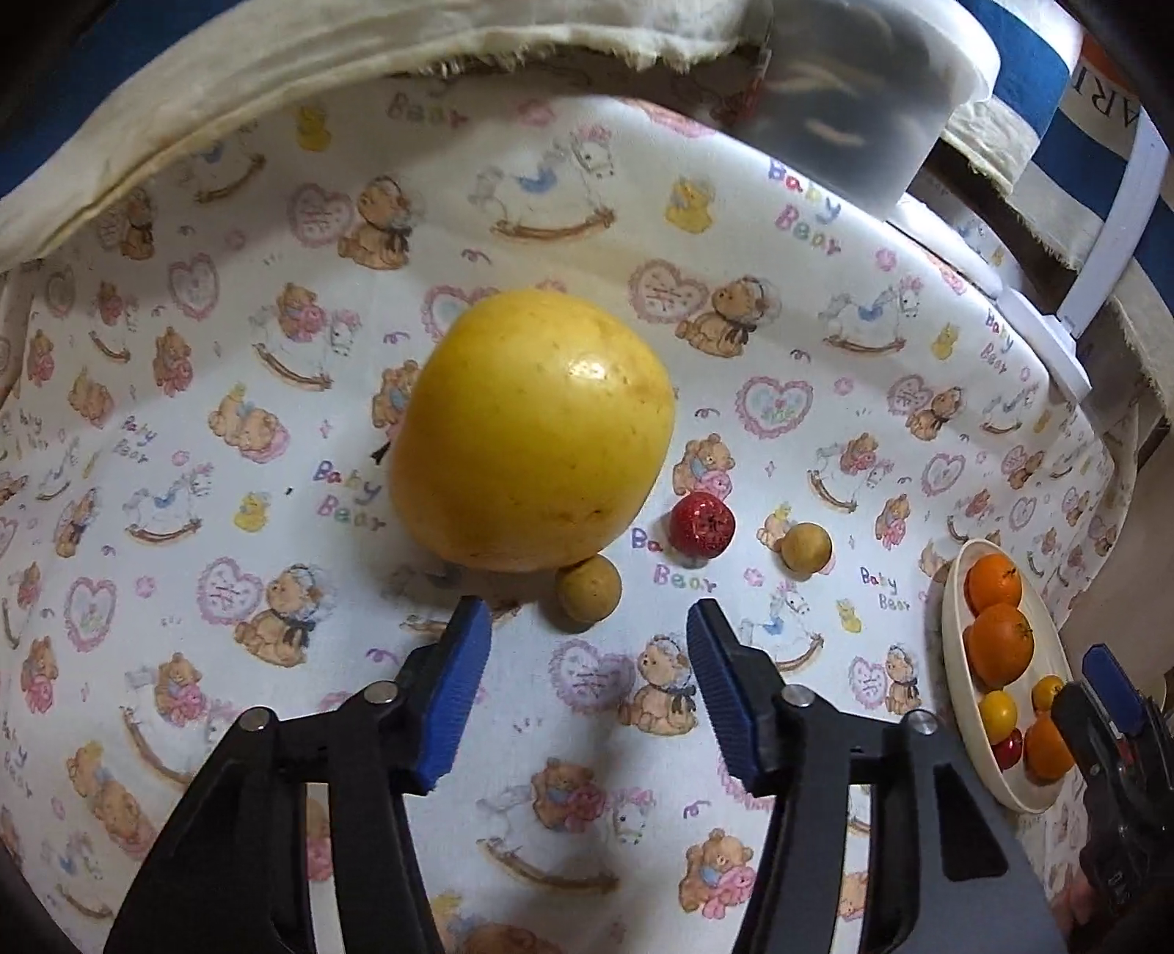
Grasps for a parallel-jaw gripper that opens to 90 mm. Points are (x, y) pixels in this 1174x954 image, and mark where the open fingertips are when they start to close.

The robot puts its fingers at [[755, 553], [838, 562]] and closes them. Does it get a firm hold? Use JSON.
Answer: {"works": true}

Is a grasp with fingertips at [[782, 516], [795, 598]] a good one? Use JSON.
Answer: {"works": false, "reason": "blocked"}

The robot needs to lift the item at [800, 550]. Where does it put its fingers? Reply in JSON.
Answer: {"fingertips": [[747, 543], [844, 568]]}

